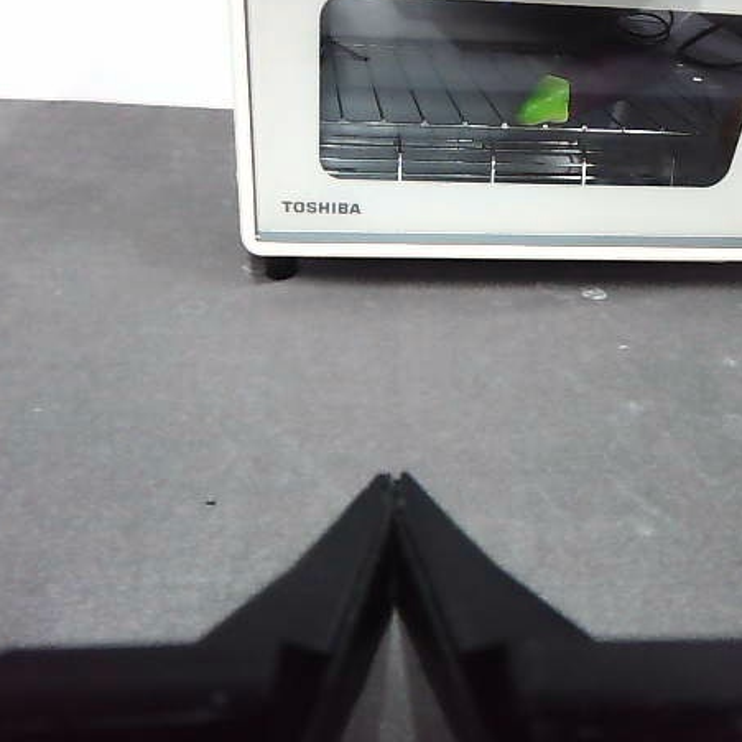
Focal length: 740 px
Distance from the end of the fingers to the cream-white oven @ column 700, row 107, please.
A: 8 in B: 14 in
B
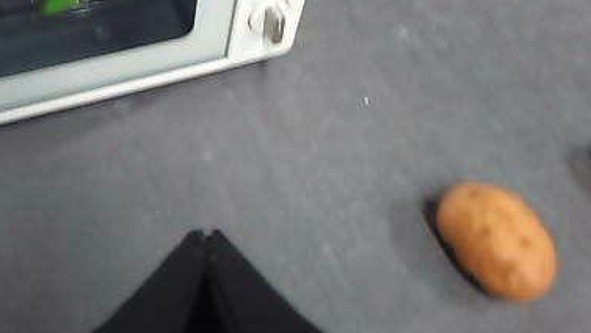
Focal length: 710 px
Distance from the end of the fingers to the brown potato, please.
A: 11 in B: 7 in C: 26 in D: 17 in
D
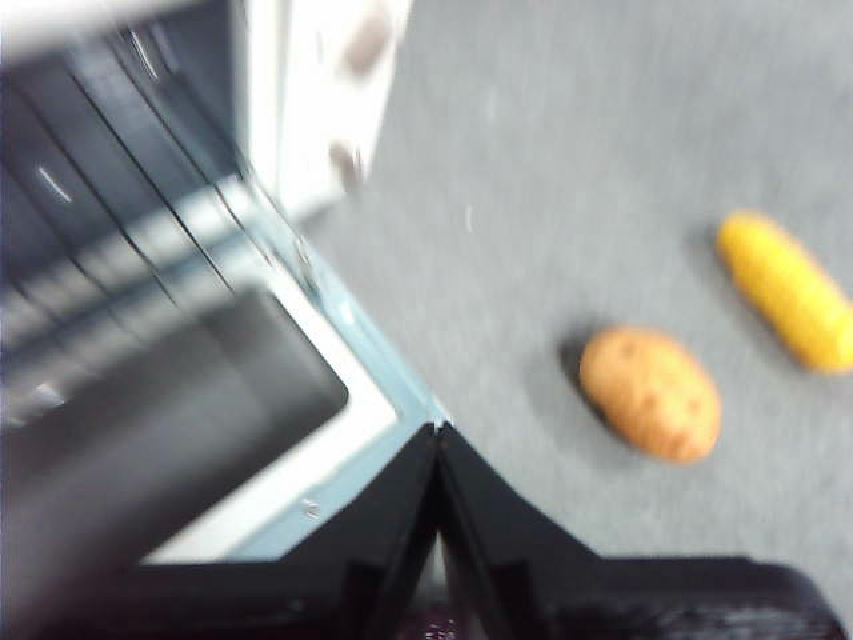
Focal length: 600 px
Distance from the end of the fingers to the yellow corn cob, please.
A: 32 in B: 16 in C: 8 in D: 64 in
B
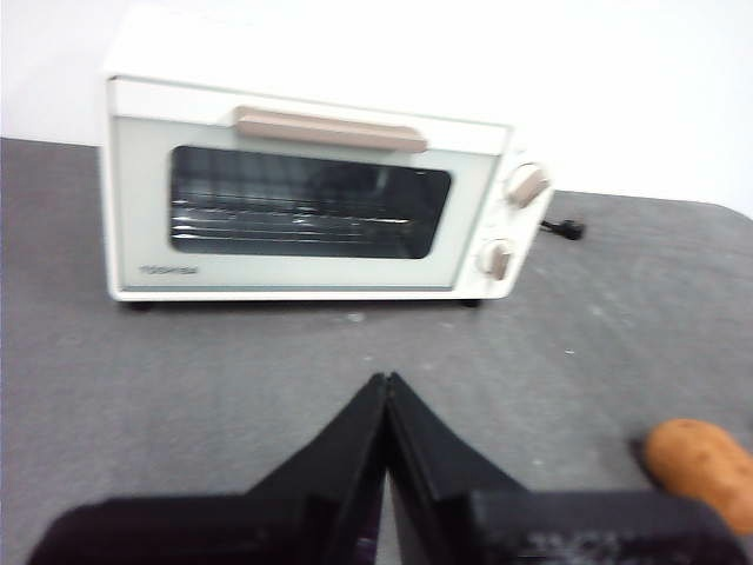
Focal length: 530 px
Distance from the end of the fingers to the beige handle @ column 254, row 123, please.
A: 22 in B: 5 in C: 11 in D: 2 in
C
